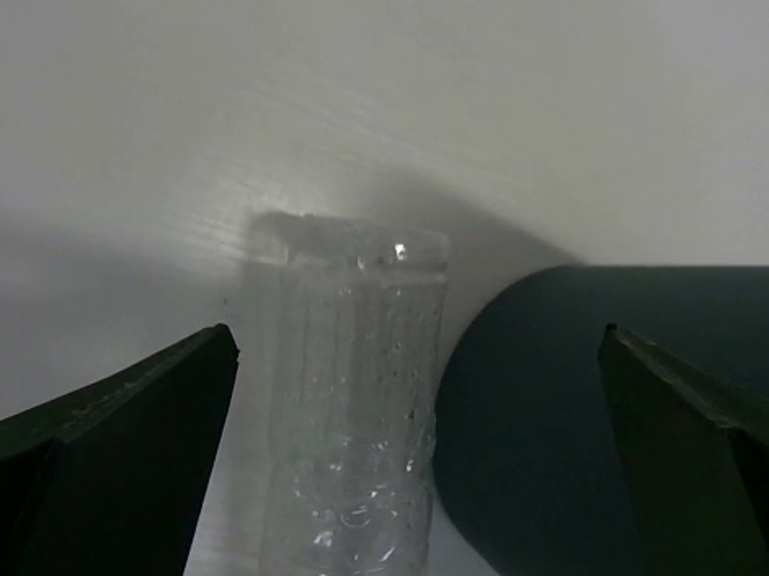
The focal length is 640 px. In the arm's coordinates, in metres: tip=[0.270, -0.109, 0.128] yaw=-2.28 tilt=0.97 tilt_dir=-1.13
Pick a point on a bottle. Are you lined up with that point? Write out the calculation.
Bottle: pixel (351, 301)
Spot straight below the gripper: (268, 304)
Gap right in the picture ~ 0.033 m
Gap up in the picture ~ 0.000 m
Picture right, in the arm's axes = (cos(yaw), sin(yaw)) = (cos(-2.28), sin(-2.28)) = (-0.651, -0.759)
Picture up, in the arm's axes = (-sin(yaw), cos(yaw)) = (0.759, -0.651)
Move = gap right * picture right + gap up * picture up = 0.033 * (-0.651, -0.759) + 0.000 * (0.759, -0.651) = (-0.021, -0.025) m
Target = tip + move = (0.270, -0.109) + (-0.021, -0.025) = (0.249, -0.134) m
Distance to move = sqrt((-0.021)**2 + (-0.025)**2) = 0.033 m
Lined up (within 0.02 m)? 0.033 >= 0.02, so no
